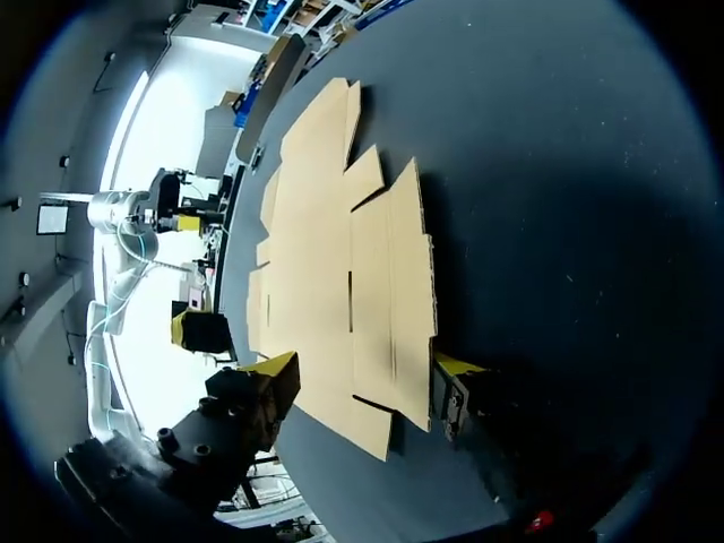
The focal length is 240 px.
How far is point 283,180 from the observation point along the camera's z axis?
33.3 centimetres

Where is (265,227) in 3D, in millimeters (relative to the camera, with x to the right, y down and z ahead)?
(-170, -75, 379)

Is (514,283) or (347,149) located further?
(347,149)

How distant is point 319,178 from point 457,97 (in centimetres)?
16.1

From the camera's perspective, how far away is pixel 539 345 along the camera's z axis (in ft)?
0.245

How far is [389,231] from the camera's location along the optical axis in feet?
0.476

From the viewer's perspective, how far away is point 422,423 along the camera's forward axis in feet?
0.339

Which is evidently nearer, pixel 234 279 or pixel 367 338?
pixel 367 338

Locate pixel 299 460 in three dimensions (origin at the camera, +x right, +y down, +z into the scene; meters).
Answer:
(-0.082, 0.237, 0.221)

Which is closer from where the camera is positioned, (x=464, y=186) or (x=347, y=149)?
(x=464, y=186)

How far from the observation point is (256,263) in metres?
0.393

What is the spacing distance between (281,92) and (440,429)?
7.381ft

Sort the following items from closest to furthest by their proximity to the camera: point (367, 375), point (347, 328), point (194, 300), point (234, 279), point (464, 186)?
point (464, 186) < point (367, 375) < point (347, 328) < point (234, 279) < point (194, 300)

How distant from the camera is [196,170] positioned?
2.233m

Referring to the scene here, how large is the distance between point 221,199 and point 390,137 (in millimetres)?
1477

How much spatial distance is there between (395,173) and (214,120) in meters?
3.304

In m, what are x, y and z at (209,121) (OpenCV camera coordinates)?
(-1.957, -1.902, 2.091)

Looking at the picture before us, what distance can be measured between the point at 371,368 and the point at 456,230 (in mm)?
99

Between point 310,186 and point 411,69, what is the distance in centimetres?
16.3

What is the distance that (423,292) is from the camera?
112 millimetres

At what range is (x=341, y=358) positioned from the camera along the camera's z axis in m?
0.173

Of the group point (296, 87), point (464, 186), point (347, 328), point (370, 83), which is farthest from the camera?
point (296, 87)

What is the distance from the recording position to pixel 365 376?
5.86 inches
